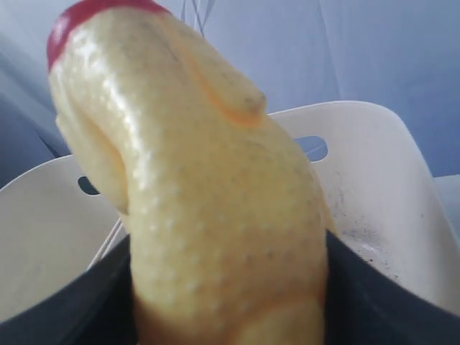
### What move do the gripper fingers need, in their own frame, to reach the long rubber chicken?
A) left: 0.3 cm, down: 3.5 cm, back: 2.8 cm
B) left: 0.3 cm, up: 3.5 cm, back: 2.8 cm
B) left: 0.3 cm, up: 3.5 cm, back: 2.8 cm

